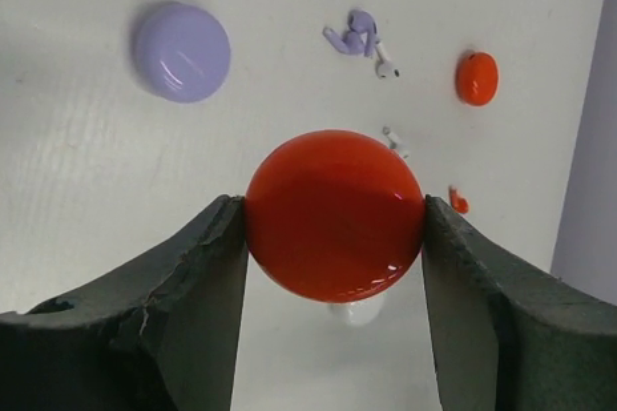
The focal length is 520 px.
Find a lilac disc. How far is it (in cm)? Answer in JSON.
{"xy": [182, 52], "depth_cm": 25.5}
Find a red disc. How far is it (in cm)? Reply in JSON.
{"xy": [333, 205], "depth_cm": 12.9}
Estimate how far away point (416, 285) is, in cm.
47.3
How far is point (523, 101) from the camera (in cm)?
57.4
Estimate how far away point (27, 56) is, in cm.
22.3
